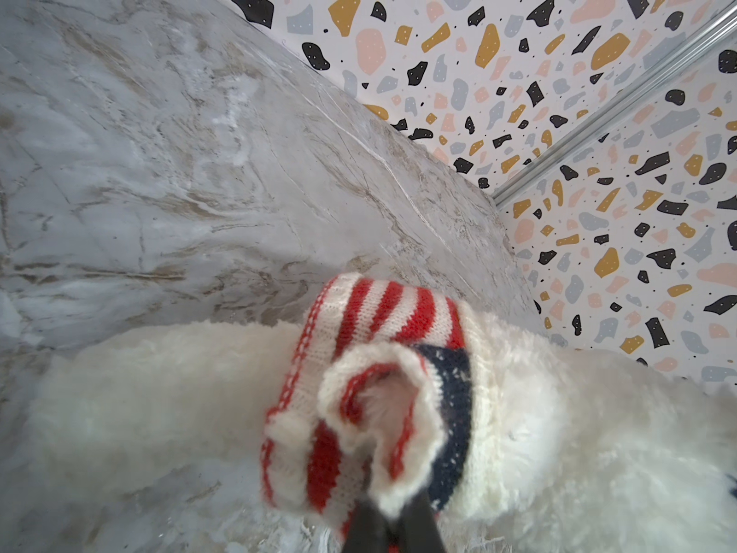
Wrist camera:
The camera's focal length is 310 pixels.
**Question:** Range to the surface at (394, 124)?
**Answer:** 64.3 centimetres

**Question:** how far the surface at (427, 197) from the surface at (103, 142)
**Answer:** 43.0 centimetres

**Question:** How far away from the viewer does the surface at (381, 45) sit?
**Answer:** 52.6 centimetres

